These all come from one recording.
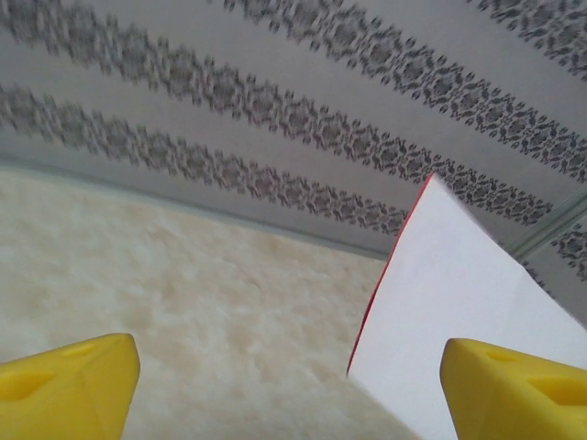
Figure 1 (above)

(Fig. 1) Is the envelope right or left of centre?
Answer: right
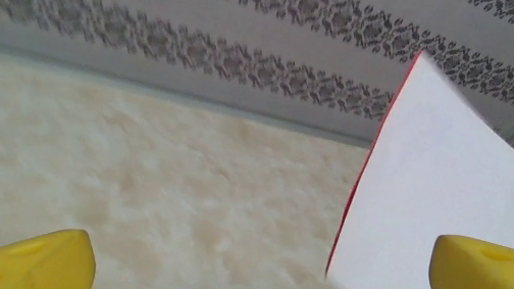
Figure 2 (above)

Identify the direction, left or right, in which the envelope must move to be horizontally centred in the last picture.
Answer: left
